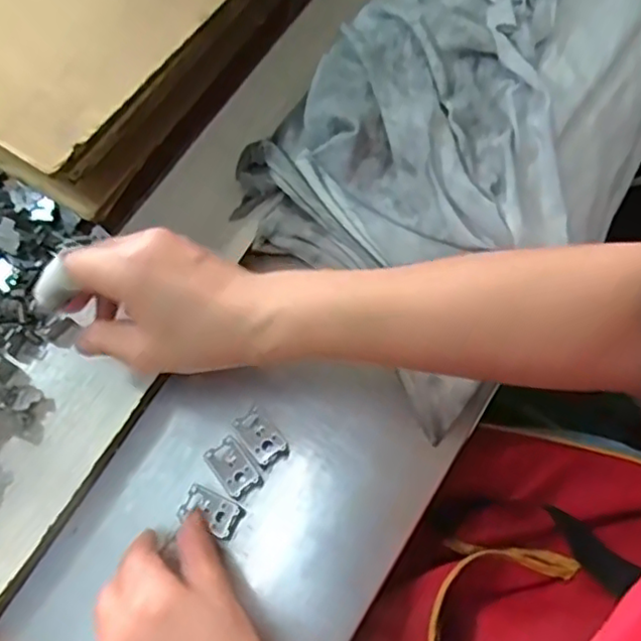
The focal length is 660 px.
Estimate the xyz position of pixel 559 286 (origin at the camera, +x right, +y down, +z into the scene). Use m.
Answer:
(0.123, -0.017, 0.339)

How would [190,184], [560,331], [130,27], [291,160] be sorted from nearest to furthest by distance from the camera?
[560,331]
[130,27]
[291,160]
[190,184]

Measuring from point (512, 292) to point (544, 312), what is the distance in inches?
0.78

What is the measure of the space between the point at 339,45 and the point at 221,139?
0.422ft

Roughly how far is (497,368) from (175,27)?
28.7cm

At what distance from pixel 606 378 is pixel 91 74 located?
0.350 metres

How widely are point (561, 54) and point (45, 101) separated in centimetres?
34.4

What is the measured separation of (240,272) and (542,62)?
0.259 metres

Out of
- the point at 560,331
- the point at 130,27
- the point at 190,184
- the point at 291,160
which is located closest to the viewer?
the point at 560,331

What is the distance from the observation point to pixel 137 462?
0.434 metres

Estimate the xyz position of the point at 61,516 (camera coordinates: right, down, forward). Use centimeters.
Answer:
(-15.8, 12.0, 40.4)

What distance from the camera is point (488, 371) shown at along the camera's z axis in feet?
1.193

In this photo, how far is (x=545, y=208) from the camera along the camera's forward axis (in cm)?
44.3

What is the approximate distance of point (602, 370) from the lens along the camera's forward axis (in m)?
0.357

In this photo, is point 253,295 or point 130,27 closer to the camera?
point 253,295

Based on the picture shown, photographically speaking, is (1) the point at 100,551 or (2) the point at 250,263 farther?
(2) the point at 250,263

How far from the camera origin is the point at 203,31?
41.7 cm

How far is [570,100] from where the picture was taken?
43.9cm

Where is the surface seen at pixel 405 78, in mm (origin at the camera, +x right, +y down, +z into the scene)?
(58, -164, 447)

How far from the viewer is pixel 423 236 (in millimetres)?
446

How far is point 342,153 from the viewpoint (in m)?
0.441

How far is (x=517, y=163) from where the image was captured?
0.432 metres

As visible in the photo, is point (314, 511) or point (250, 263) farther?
point (250, 263)
